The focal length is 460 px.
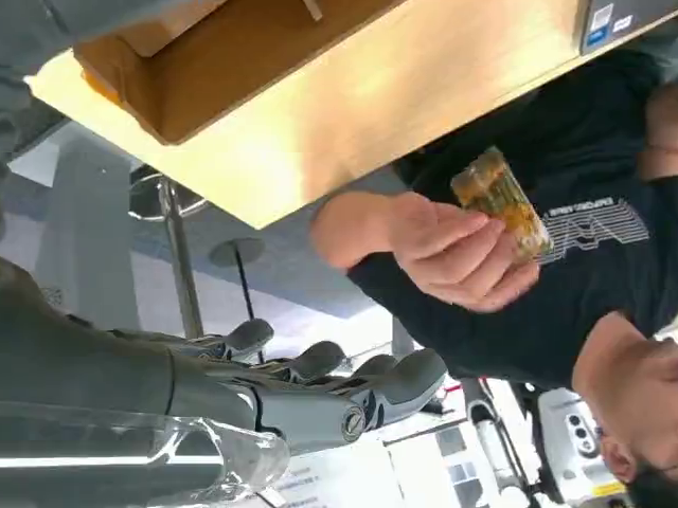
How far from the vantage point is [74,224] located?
115.3 cm

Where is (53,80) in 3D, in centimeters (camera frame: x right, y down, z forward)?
(-20.7, -12.6, 31.8)

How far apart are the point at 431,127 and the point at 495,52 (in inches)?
4.23

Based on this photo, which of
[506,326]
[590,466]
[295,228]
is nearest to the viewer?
[506,326]

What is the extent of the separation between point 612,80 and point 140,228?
5.511 feet

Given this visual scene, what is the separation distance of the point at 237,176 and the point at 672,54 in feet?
2.388

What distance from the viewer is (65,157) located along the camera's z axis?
1252 millimetres

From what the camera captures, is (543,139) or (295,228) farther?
(295,228)

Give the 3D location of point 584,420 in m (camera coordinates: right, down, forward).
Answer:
(0.795, 0.543, 1.529)

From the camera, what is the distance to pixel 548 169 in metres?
0.695

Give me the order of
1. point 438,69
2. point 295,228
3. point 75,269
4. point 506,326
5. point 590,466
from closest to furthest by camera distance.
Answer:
point 438,69 < point 506,326 < point 75,269 < point 590,466 < point 295,228

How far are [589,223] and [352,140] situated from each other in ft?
1.313

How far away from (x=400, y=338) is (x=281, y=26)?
11.268ft

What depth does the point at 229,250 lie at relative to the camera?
2265 millimetres

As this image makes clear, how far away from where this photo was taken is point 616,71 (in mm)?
755

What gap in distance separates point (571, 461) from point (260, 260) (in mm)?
1664

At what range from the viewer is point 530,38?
1.515 feet

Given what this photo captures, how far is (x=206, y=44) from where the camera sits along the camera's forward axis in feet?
0.754

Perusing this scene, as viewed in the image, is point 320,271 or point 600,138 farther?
point 320,271

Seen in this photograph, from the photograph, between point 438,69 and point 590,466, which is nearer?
point 438,69

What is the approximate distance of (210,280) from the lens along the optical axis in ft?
8.274

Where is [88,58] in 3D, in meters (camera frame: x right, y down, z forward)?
(-0.112, -0.088, 0.197)

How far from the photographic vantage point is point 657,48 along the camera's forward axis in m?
0.751
